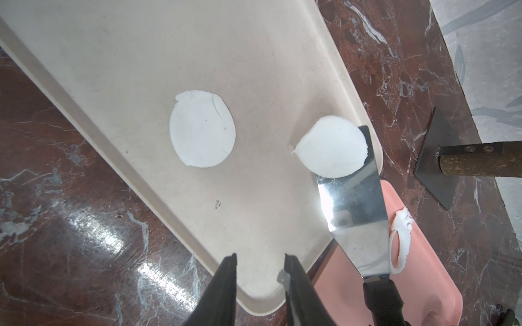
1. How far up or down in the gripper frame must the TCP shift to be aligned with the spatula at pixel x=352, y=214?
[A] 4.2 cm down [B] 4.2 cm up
A
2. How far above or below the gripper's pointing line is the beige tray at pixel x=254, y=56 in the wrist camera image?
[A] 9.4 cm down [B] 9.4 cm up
B
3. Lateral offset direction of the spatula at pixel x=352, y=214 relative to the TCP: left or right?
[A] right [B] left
A
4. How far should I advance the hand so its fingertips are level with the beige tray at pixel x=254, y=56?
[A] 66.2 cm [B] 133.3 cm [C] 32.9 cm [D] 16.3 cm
D
